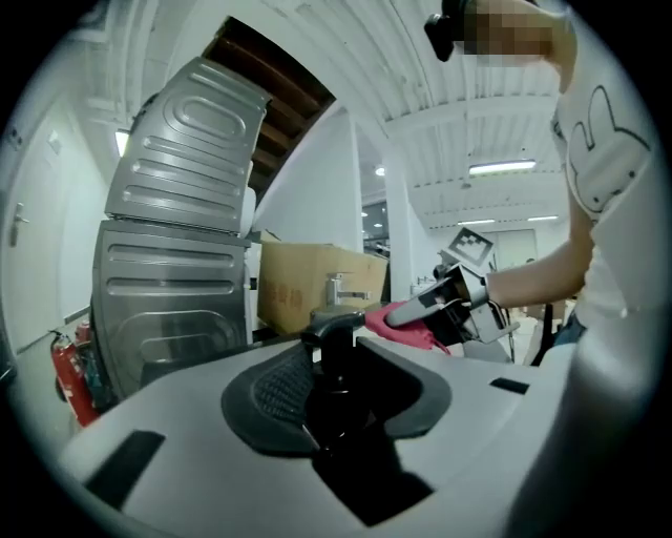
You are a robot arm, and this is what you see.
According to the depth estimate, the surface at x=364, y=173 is one hundred fourteen inches from the camera.
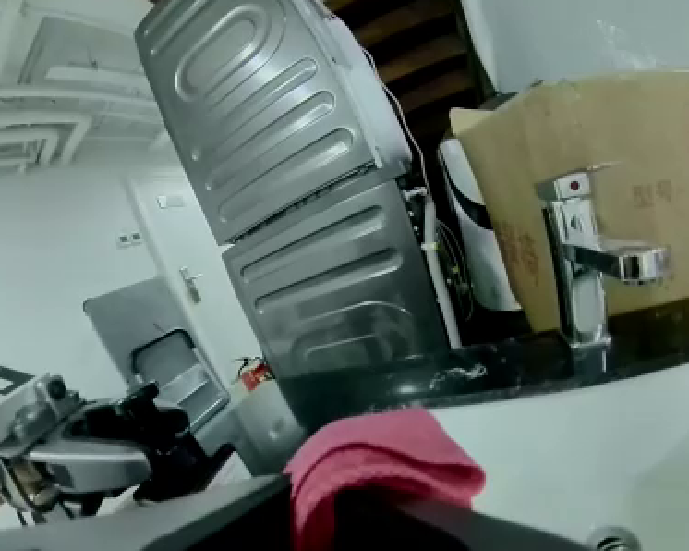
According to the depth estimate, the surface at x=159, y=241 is eighty-three inches from the camera.
